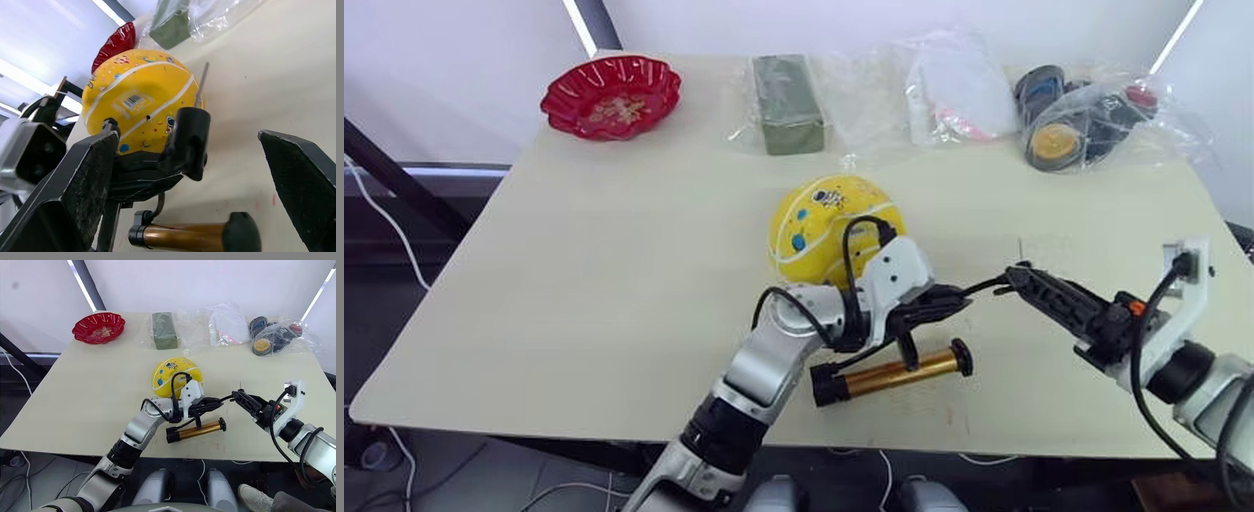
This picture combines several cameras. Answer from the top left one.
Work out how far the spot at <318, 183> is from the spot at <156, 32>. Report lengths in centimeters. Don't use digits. Forty-nine centimetres
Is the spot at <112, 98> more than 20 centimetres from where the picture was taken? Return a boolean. True
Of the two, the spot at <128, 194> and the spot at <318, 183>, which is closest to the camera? The spot at <318, 183>
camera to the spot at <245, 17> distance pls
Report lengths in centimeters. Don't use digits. Thirty-seven centimetres
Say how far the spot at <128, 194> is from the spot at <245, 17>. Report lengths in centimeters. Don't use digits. Thirty-seven centimetres
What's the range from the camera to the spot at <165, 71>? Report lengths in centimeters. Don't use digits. Twenty-six centimetres
